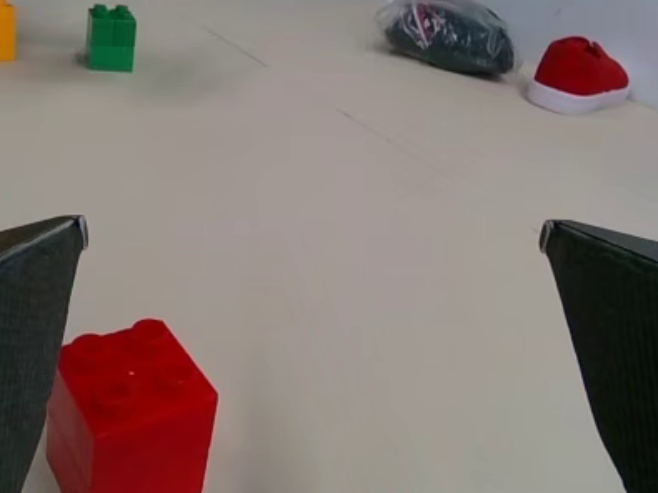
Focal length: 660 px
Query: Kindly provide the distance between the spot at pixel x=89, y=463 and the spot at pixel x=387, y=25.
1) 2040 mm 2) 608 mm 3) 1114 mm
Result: 2) 608 mm
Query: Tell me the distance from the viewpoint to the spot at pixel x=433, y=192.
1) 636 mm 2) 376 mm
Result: 2) 376 mm
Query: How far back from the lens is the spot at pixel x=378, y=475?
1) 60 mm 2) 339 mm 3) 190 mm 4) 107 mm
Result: 3) 190 mm
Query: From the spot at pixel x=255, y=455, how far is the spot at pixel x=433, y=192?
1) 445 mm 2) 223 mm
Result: 2) 223 mm
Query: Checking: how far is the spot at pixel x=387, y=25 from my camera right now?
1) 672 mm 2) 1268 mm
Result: 1) 672 mm
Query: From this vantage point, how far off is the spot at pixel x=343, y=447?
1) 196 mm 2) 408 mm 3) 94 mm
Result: 1) 196 mm
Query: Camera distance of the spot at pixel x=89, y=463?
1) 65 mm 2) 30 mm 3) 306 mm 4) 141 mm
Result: 4) 141 mm
